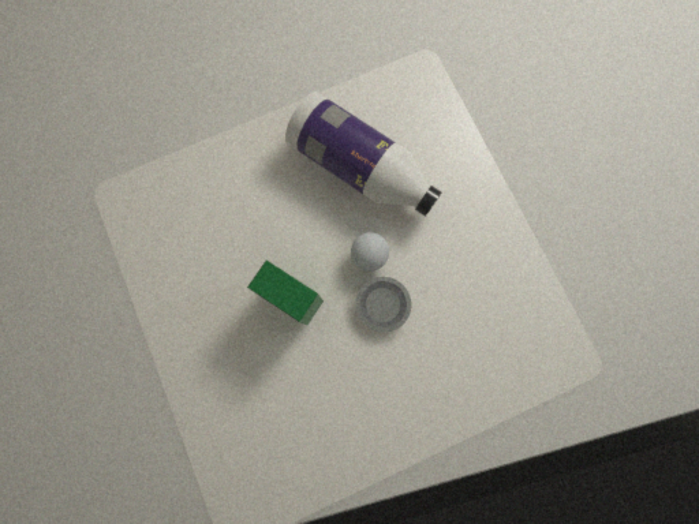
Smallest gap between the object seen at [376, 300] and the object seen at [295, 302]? Roughly 34 millimeters
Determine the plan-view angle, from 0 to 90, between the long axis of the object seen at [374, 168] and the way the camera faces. Roughly 53 deg
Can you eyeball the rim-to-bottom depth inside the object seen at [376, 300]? Roughly 9 millimeters
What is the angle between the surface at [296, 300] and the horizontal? Roughly 0 deg
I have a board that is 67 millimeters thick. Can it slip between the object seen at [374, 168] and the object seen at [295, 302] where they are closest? Yep
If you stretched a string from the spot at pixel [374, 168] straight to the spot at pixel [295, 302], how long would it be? Roughly 151 millimeters
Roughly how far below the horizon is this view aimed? Roughly 80 deg
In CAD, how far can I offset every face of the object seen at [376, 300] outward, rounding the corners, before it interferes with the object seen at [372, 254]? Roughly 7 millimeters
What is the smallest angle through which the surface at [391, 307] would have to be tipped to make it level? Roughly 1 deg
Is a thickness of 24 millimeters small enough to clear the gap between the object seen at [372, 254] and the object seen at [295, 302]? Yep
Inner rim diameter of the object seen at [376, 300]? Roughly 47 millimeters
